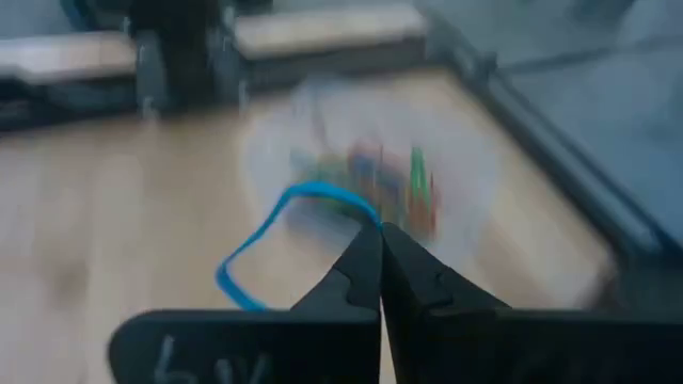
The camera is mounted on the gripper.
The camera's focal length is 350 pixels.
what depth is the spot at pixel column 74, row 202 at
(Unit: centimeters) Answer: 32.8 cm.
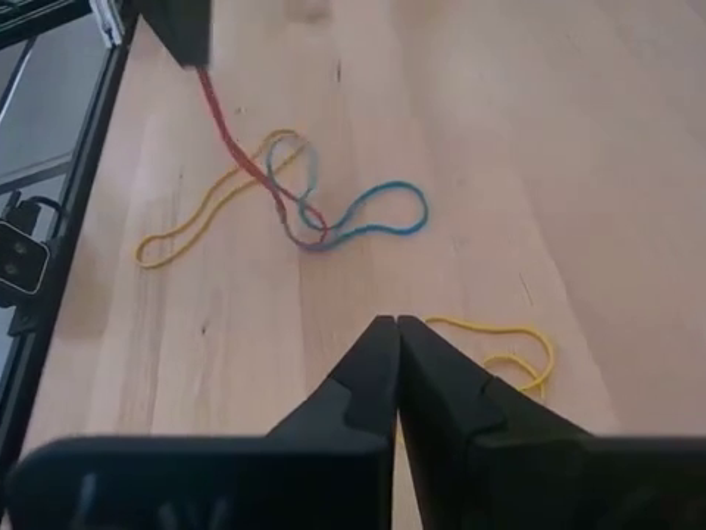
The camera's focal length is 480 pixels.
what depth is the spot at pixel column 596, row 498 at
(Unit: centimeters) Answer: 3.8 cm.
